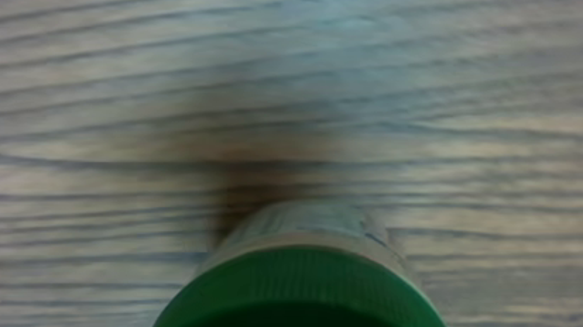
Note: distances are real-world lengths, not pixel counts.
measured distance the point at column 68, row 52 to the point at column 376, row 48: 0.096 m.
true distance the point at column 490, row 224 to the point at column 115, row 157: 0.127 m.
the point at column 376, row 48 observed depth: 0.147 m.
